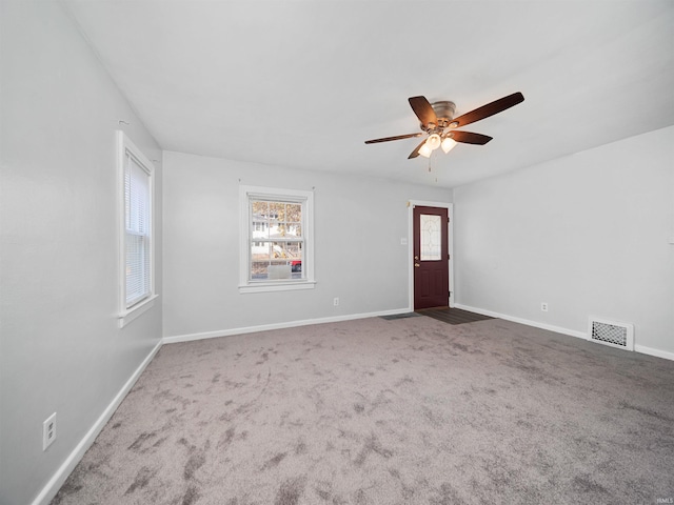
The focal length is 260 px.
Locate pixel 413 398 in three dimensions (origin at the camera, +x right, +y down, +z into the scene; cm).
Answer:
(64, 121, 214)

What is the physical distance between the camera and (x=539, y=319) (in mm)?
4051

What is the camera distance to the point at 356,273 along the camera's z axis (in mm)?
4656

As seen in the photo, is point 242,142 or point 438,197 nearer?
point 242,142

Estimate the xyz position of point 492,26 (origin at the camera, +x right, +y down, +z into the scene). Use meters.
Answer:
(0.93, -1.35, 1.54)

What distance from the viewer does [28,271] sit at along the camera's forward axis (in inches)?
45.3

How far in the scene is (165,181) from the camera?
348 cm

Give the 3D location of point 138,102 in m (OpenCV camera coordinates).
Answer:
(-1.81, -1.37, 2.35)

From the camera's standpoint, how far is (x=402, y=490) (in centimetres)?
130

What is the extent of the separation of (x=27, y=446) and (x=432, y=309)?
17.4 ft

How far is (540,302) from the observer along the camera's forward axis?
404 cm

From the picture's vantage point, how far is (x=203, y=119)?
2.65 m

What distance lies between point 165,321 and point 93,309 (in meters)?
2.01

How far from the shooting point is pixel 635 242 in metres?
3.11

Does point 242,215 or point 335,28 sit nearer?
point 335,28

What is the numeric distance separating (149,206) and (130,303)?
3.89 feet

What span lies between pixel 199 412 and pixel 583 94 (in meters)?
4.07

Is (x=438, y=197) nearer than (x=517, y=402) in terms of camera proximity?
No

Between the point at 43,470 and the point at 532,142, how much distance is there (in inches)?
194

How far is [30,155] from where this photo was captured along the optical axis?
117 cm

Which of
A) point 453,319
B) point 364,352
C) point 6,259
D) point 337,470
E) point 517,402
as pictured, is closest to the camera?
point 6,259

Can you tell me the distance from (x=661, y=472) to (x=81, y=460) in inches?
128

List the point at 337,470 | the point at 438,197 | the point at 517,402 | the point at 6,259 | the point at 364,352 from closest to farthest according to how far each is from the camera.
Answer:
the point at 6,259 → the point at 337,470 → the point at 517,402 → the point at 364,352 → the point at 438,197
